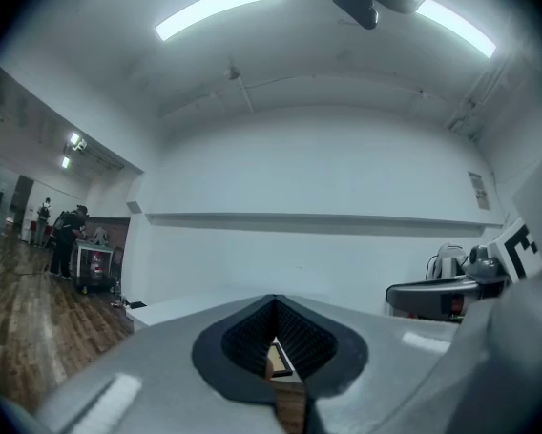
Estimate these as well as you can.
If you stretched a string from the surface at (352, 194) straight to the surface at (266, 269), how long would it be? Measure in mm. Tell me briefly. -> That's roughly 1055 millimetres.
how far apart the surface at (351, 204) and the surface at (233, 268)
Measure in mm. Tell me briefly. -> About 1278 millimetres, straight-line.
depth of the surface at (266, 269)
Measure in mm. Tell me briefly. -> It's about 1311 millimetres away.
If I'm looking through this camera, how far away is the surface at (368, 270)? Measure in mm. Tell me briefly. -> It's about 1104 millimetres away.
At what distance from the camera does the surface at (351, 204) appear? Measure in mm. Tell me briefly. -> Approximately 1164 millimetres.
How much distance separates the camera from the surface at (368, 308)? Measure in mm. Tell me briefly. -> Close to 1008 millimetres.
depth from camera for the surface at (403, 233)
Measure in mm. Tell me briefly. -> That's 1100 millimetres.
Find which of the surface at (233, 268) and the surface at (352, 194) lies farther from the camera. Tell me briefly. -> The surface at (233, 268) is more distant.
